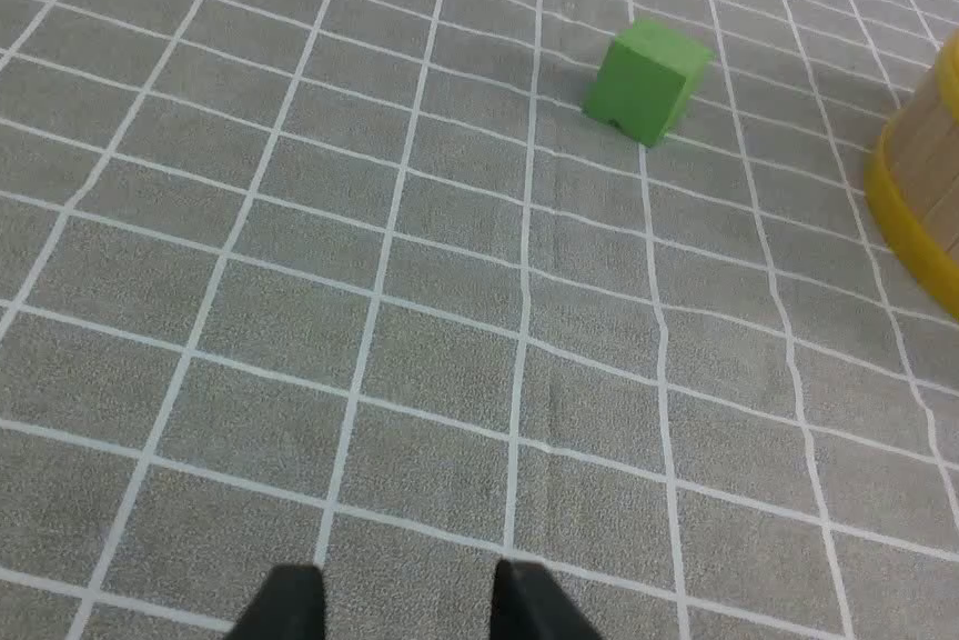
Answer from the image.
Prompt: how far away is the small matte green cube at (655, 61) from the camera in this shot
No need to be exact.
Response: 40 centimetres

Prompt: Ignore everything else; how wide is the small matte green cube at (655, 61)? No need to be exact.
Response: 4 centimetres

